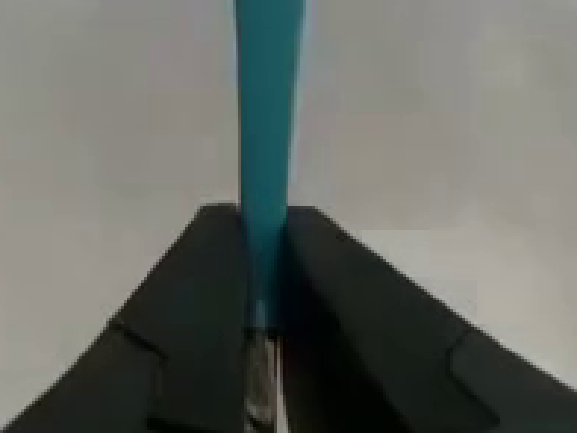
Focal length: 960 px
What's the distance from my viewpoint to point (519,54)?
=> 14 cm.
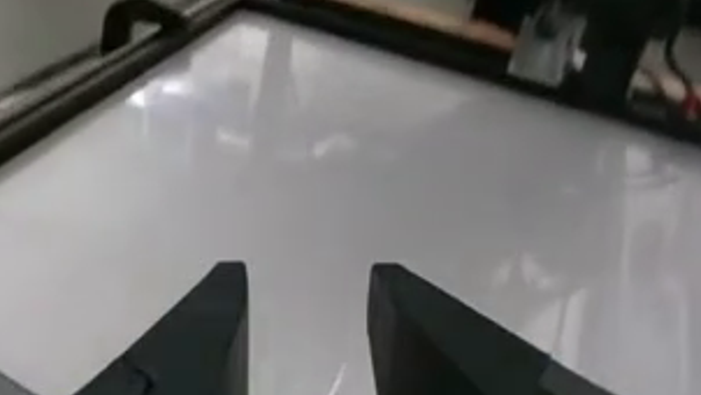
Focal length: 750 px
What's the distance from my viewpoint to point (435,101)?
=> 69 cm.
